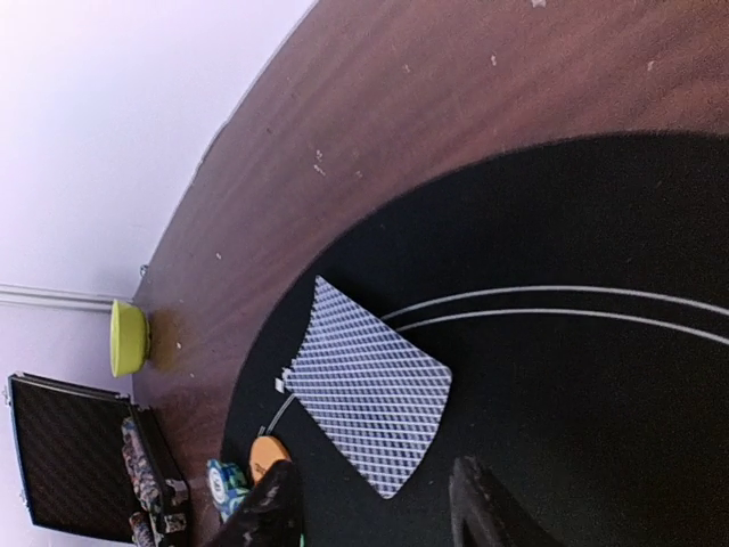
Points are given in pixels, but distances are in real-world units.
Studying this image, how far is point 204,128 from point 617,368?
1.281ft

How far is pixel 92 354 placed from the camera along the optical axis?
620 mm

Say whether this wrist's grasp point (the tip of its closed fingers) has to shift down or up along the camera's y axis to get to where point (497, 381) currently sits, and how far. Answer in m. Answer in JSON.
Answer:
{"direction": "up", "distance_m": 0.020}

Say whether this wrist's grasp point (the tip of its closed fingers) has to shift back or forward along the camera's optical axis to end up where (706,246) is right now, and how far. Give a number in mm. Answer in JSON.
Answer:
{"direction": "back", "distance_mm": 21}

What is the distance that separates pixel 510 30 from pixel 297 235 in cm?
14.8

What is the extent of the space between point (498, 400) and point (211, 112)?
1.153 feet

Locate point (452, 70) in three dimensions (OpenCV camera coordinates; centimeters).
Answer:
(3.4, -8.2, 14.1)

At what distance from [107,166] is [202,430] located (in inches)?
12.04

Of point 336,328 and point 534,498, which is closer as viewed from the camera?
point 534,498

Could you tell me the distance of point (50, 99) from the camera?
254 mm

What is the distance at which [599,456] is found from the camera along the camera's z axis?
8.6 cm

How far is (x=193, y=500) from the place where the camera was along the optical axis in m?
0.324

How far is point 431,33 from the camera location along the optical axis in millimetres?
153

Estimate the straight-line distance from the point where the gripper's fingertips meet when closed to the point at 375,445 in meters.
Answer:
0.054

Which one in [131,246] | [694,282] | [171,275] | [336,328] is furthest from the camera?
[131,246]

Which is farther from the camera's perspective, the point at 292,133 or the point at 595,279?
the point at 292,133

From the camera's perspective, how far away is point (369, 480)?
0.472 feet

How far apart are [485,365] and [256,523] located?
83 millimetres

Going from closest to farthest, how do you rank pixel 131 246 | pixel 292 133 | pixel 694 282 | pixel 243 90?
pixel 694 282 < pixel 292 133 < pixel 243 90 < pixel 131 246

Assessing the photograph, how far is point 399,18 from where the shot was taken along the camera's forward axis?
0.558ft

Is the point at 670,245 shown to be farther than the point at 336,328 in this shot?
No

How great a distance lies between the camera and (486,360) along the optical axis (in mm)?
117

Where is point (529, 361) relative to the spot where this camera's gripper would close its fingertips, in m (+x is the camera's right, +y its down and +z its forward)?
(0.046, -0.028, 0.015)

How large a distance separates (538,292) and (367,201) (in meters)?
0.090

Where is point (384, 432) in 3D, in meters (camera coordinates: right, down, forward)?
(0.006, 0.063, 0.142)

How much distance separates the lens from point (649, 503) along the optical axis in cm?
7.2

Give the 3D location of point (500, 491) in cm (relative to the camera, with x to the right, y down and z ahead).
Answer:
(2.8, 4.8, 7.1)
